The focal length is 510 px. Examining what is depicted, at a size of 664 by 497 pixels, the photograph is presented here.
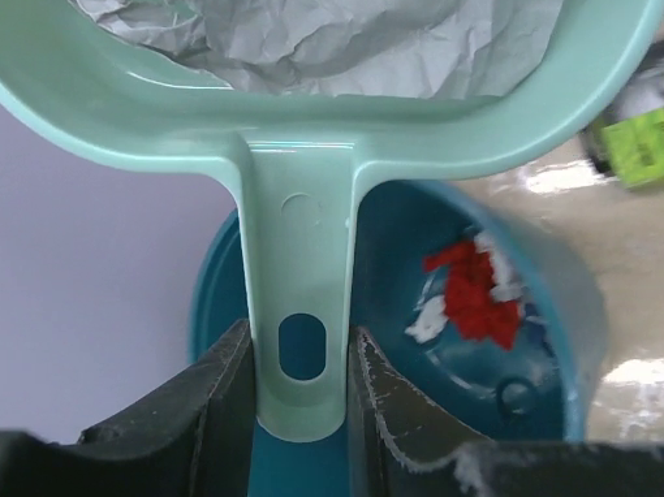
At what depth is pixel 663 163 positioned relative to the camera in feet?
1.20

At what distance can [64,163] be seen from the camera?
1.045 ft

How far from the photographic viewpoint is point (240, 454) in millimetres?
104

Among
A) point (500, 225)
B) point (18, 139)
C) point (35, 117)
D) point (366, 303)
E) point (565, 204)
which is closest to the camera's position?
point (35, 117)

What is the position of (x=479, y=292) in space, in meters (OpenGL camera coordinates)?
(0.133, -0.039, -0.457)

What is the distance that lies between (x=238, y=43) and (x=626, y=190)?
1.357 feet

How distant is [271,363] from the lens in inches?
5.26

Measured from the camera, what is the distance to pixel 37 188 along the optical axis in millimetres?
304

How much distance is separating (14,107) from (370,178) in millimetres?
74

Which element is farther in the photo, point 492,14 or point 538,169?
point 538,169

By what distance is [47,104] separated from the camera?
10.6 centimetres

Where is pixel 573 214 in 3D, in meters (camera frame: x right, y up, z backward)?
(0.217, 0.031, -0.453)

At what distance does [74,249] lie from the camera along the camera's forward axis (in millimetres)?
317

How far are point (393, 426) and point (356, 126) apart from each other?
7.2cm

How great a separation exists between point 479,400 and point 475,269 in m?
0.14

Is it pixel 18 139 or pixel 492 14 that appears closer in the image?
pixel 492 14

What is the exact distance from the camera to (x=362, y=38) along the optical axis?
11.6 cm

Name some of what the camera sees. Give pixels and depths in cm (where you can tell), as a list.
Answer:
- dustpan (336, 134): 11.6 cm
- bucket (570, 303)
